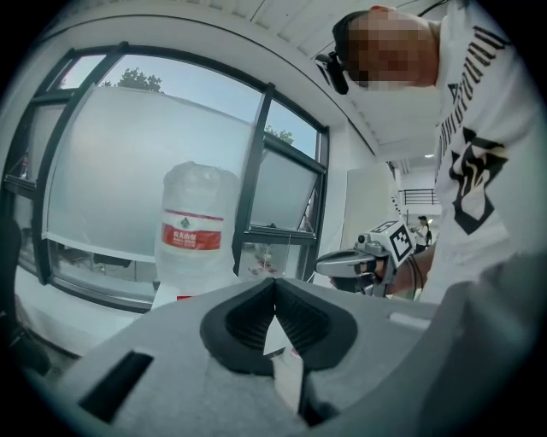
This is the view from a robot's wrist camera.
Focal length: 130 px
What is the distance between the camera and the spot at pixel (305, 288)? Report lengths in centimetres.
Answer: 8.1
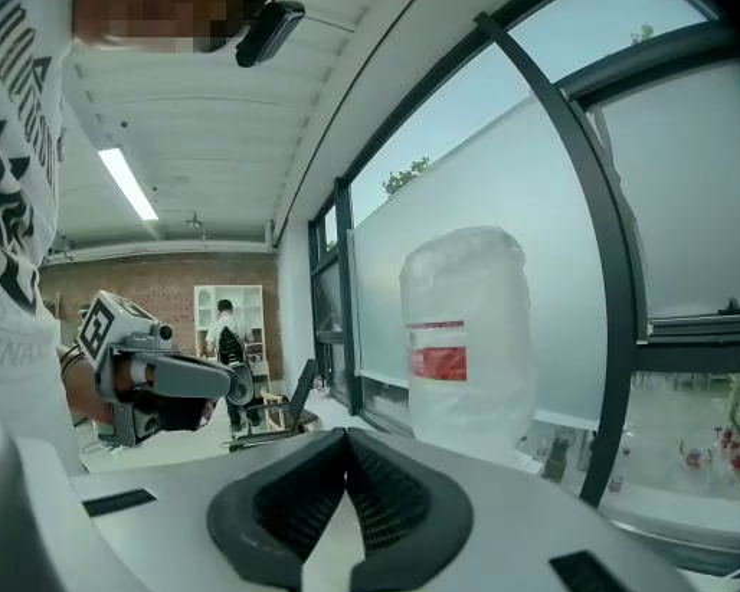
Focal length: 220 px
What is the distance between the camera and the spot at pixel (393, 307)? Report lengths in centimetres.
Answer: 145.6
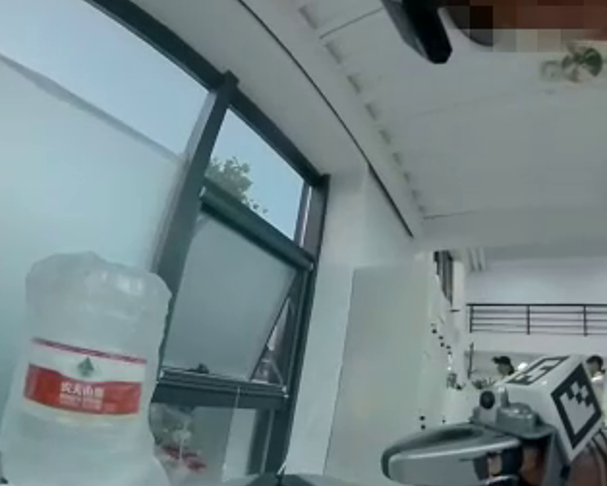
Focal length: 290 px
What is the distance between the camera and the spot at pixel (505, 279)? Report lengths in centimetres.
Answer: 706.9
